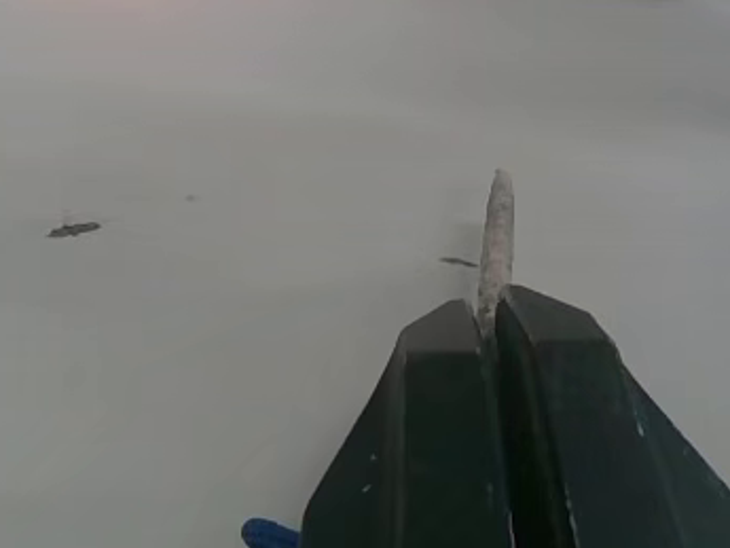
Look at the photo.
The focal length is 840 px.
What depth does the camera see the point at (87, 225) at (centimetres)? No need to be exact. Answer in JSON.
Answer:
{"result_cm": 14}
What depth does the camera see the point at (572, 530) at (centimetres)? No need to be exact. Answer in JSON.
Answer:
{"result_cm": 6}
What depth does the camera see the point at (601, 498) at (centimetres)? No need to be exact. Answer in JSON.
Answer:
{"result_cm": 6}
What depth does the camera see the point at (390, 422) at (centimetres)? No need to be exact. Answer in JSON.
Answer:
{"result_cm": 7}
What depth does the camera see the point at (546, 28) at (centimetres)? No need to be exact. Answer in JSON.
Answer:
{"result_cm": 19}
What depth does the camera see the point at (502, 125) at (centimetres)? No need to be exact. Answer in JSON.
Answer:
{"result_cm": 17}
